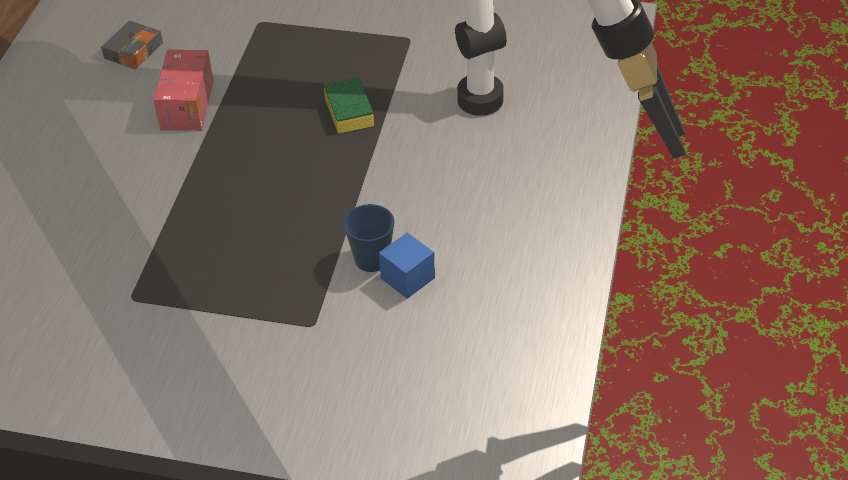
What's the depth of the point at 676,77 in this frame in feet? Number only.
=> 10.7
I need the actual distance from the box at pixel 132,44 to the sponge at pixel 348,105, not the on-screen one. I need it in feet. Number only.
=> 1.4
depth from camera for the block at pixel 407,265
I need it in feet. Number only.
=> 6.4
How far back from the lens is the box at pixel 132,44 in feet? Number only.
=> 7.7
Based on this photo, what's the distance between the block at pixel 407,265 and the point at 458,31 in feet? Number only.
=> 1.4
